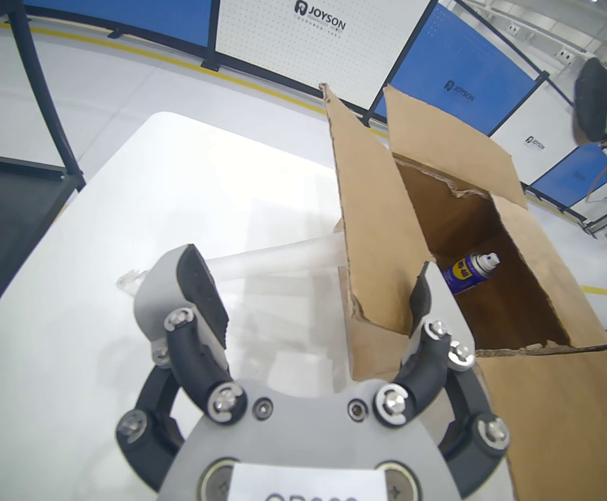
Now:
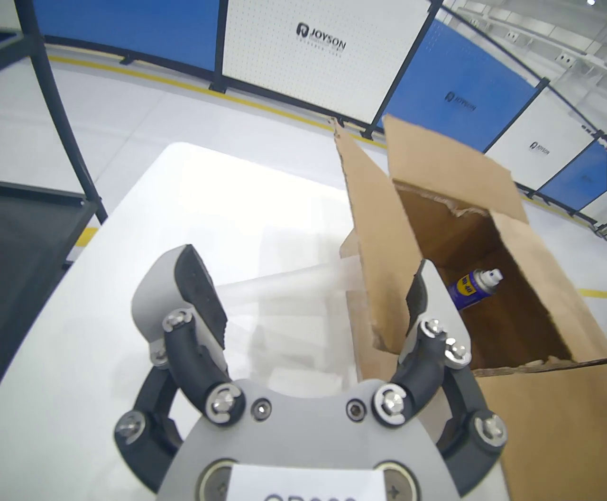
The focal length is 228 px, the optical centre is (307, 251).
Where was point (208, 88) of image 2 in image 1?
[200, 65]
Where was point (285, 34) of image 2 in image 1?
[282, 11]
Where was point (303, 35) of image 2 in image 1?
[302, 13]
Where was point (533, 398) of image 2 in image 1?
[535, 381]
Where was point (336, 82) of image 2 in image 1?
[335, 65]
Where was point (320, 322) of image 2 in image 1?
[311, 303]
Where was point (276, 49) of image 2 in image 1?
[273, 26]
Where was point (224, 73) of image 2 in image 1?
[217, 49]
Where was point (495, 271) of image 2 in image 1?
[492, 255]
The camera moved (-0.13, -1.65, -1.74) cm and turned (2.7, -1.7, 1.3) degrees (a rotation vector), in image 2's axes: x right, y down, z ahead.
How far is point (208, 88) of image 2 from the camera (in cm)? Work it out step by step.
In image 1: (200, 65)
Lens distortion: too large to triangulate
Depth: about 193.1 cm
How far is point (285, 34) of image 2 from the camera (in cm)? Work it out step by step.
In image 1: (282, 11)
Lens distortion: too large to triangulate
Depth: about 165.0 cm
